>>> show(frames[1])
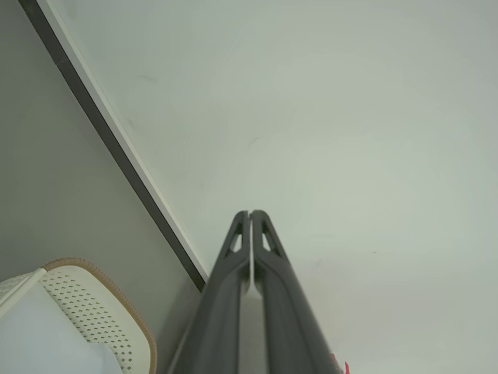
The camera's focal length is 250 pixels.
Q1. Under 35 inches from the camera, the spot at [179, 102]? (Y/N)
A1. Y

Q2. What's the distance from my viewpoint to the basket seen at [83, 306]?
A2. 17 inches

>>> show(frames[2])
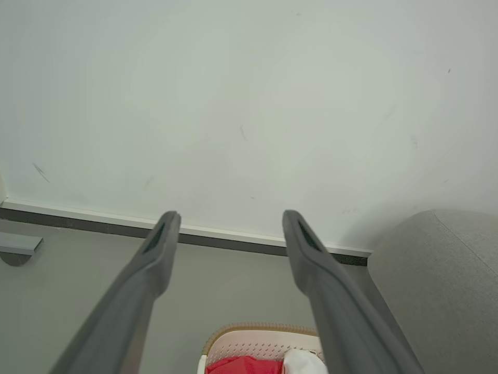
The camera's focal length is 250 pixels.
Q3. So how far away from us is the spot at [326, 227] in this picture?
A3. 31 inches

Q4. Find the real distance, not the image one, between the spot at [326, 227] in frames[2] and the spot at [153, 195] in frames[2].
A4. 20 inches

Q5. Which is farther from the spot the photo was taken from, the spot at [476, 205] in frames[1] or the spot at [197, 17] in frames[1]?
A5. the spot at [476, 205] in frames[1]

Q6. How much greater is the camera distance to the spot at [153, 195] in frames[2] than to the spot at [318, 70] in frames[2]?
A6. 4 inches

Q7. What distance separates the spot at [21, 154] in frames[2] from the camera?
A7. 22 inches

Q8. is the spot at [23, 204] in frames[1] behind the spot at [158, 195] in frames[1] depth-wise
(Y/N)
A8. N

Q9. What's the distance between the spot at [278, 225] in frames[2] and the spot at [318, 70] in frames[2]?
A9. 16 inches

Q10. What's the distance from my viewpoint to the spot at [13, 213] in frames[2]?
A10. 24 inches

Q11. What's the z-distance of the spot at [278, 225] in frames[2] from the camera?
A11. 30 inches

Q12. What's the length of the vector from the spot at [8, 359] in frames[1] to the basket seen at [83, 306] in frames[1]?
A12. 5 inches

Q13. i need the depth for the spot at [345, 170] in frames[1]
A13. 24 inches

